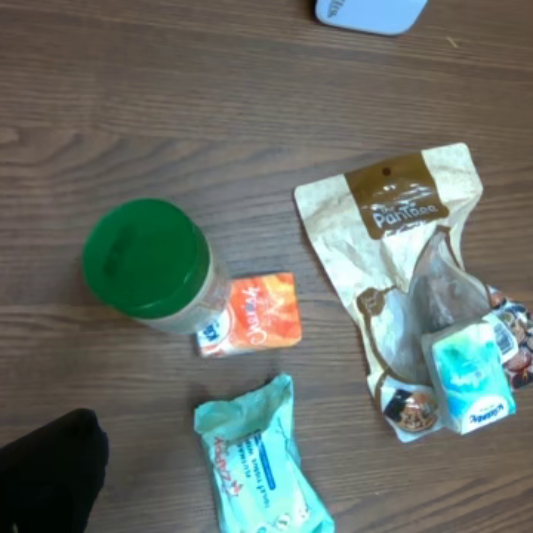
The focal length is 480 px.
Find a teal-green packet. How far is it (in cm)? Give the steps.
Position in the image: (270, 502)
Edges: (214, 480), (298, 455)
Apparent size = √((298 - 214)² + (480 - 455)²) = 88 px
Real size ≈ 5.9 cm
Distance from the camera = focal length · real size / apparent size = 480 · 5.9 / 88 = 32.2 cm
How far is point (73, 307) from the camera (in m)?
0.33
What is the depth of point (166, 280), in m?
0.26
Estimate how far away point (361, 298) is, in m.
0.39
